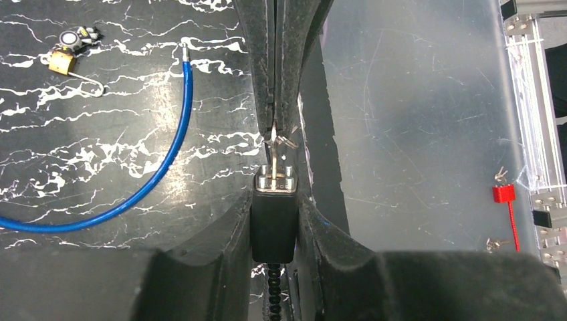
Operator: which is deeper the spot at pixel (166, 59) or the spot at pixel (437, 203)
Robot: The spot at pixel (437, 203)
Operator: Taking depth into account, what's the distance between the spot at pixel (91, 47) and the spot at pixel (166, 59)? (Unit: cm)
Robot: 11.3 cm
Operator: Which has the larger distance to the camera, the spot at pixel (388, 218) or the spot at pixel (282, 178)?
Robot: The spot at pixel (388, 218)
Operator: How far into the scene is the spot at pixel (42, 77), counting from the camera? (Unit: cm)
Robot: 42.9 cm
Operator: I'd like the distance from the camera to the spot at pixel (91, 47). (Unit: cm)
Robot: 44.1 cm
